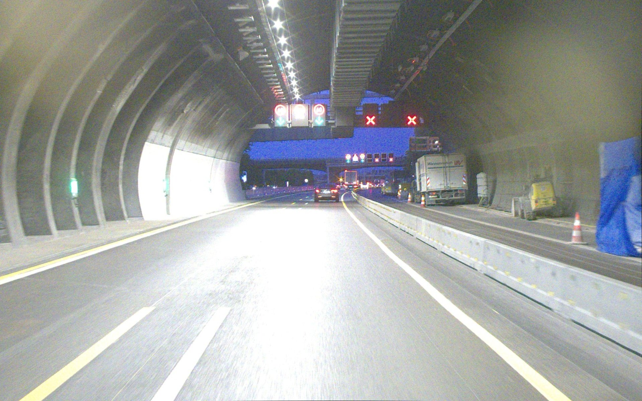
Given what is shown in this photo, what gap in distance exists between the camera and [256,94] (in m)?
62.4

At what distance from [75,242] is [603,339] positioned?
55.7 ft

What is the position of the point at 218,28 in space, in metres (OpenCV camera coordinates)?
(-3.25, -5.38, 36.91)

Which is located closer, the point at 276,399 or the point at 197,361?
the point at 276,399

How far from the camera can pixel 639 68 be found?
32866 mm

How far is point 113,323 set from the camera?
1207 centimetres

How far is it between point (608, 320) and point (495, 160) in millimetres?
59546

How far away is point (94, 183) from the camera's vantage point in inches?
1372

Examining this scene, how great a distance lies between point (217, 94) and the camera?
167 ft

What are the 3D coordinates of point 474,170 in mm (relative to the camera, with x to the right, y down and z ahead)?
(9601, -1567, 70741)

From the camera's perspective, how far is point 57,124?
28.5m

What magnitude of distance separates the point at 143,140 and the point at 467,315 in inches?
1240

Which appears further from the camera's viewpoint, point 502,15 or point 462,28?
point 462,28

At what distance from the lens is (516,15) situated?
124 feet

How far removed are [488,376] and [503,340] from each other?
218 cm

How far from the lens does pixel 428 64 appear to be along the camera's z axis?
2273 inches

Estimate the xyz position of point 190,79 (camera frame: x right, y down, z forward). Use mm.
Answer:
(-4850, -4382, 43317)

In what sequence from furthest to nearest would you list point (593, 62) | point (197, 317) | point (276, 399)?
point (593, 62), point (197, 317), point (276, 399)

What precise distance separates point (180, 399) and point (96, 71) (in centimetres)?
2177

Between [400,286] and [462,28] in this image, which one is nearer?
[400,286]

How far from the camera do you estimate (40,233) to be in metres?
28.1

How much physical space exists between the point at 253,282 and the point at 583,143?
2956 centimetres

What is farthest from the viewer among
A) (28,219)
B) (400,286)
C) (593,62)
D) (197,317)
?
(593,62)
